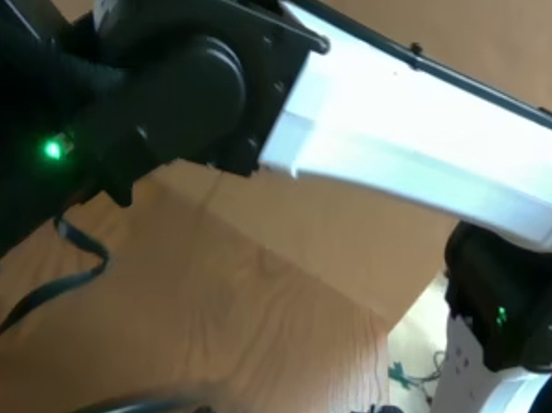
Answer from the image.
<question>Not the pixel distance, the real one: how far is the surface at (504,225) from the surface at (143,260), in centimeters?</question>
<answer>63.2 centimeters</answer>
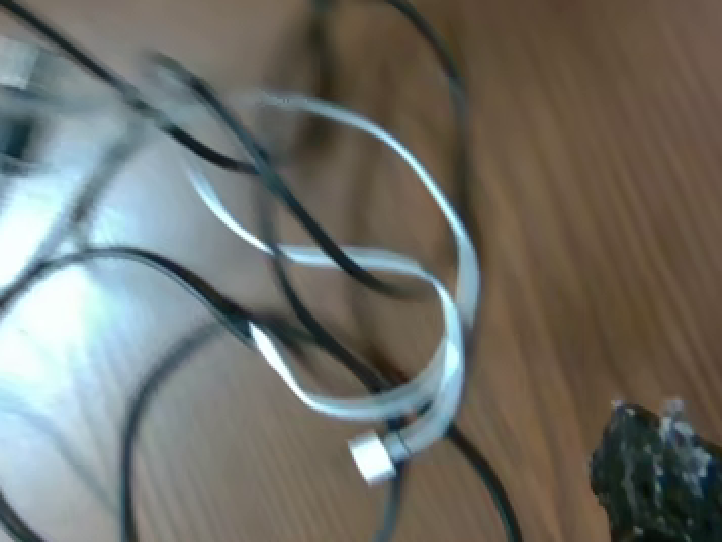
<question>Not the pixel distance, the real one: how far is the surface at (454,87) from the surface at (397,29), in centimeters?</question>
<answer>3.6 centimeters</answer>
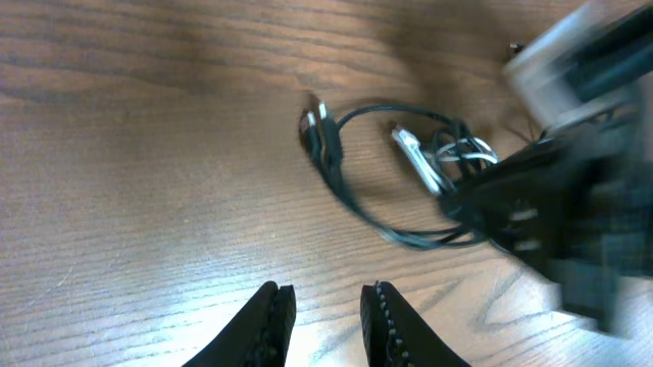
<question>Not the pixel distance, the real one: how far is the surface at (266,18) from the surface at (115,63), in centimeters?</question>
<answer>10.8 centimeters</answer>
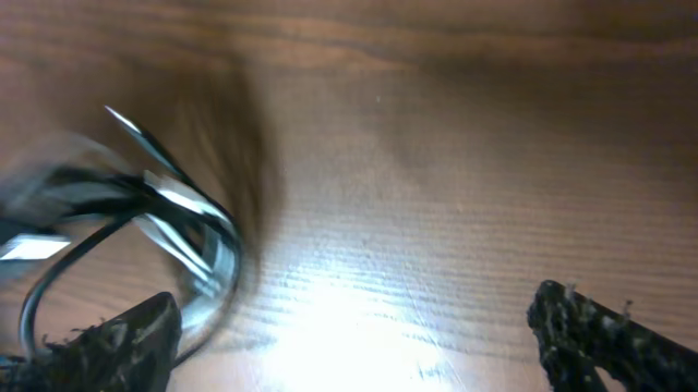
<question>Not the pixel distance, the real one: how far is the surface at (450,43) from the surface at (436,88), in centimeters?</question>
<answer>2.7 centimeters</answer>
